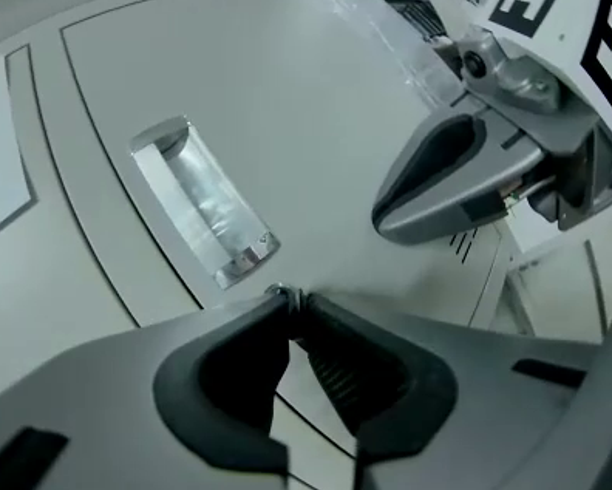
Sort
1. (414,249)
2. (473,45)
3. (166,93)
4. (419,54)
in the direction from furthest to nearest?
1. (419,54)
2. (414,249)
3. (166,93)
4. (473,45)

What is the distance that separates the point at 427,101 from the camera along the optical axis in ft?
1.169

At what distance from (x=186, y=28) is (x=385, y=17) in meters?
0.531

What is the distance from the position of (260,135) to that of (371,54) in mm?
183

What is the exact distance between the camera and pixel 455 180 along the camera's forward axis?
11.1 centimetres

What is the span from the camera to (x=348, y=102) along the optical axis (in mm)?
177

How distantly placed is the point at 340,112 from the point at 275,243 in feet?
0.401

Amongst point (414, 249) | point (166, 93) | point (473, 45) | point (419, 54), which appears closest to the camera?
point (473, 45)

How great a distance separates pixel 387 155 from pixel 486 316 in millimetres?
182

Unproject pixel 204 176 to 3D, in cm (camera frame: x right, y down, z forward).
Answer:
(-5.9, -3.8, 12.5)

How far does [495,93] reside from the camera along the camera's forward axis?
0.095m

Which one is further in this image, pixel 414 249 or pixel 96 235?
pixel 414 249

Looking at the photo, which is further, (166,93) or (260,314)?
(166,93)

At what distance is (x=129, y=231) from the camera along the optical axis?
10.7 cm

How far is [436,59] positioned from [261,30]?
0.528 meters

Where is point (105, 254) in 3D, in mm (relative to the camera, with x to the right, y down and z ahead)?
(-102, 10, 102)

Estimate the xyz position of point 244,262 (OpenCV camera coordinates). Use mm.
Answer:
(-33, 10, 129)

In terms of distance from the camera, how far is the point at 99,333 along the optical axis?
97 mm

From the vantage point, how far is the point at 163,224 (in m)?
0.114

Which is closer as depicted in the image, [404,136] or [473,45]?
[473,45]

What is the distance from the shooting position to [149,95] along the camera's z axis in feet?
0.374

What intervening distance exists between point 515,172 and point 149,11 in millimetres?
289

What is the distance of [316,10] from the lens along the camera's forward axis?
185mm
